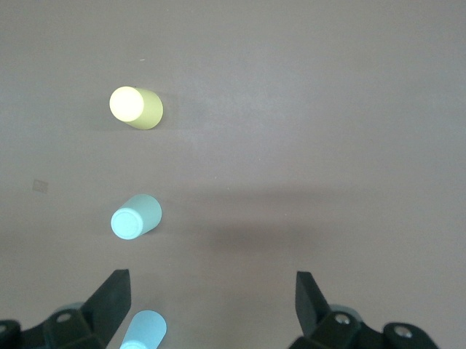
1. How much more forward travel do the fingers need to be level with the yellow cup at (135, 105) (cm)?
About 30.9 cm along the axis.
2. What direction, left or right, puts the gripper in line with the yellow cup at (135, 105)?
That's left.
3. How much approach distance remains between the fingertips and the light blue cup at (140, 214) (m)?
Around 0.315 m forward.
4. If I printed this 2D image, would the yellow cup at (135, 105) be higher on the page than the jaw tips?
Yes.
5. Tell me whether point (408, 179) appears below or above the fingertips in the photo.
Point (408, 179) appears above the fingertips in the photo.
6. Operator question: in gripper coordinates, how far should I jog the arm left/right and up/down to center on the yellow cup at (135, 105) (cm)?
Move the gripper 14.7 cm left and 13.8 cm up.
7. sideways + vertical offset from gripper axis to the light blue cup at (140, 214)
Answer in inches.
It's 5.8 in left and 1.7 in down.
